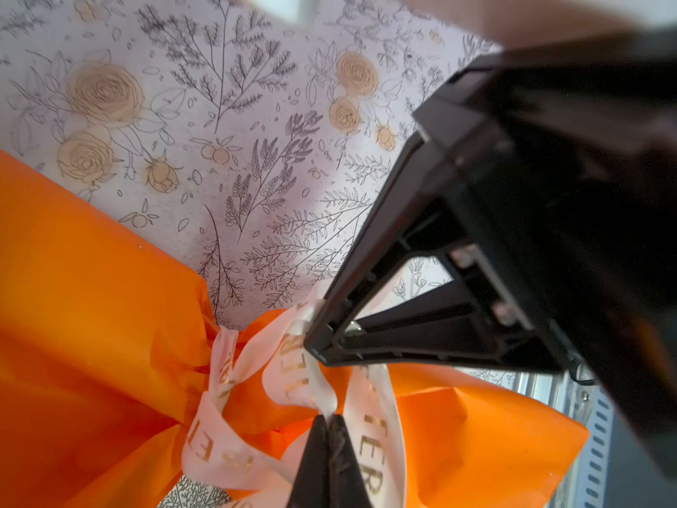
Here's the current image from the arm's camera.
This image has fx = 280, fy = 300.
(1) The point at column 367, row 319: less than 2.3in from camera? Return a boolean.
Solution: False
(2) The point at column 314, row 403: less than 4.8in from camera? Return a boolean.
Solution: True
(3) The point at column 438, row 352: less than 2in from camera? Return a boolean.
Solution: False
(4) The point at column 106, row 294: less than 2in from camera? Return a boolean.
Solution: False
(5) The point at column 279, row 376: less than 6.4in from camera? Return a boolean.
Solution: True
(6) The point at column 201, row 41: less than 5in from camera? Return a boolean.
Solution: False
